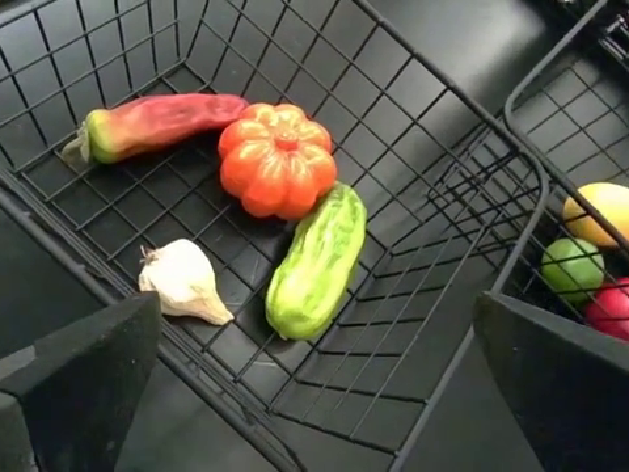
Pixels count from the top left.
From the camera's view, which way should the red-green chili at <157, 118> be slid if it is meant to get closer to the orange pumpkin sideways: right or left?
right
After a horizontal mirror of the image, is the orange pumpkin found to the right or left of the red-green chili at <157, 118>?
left
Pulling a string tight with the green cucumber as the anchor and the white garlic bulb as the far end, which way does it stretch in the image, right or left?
left
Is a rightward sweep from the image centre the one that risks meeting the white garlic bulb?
no
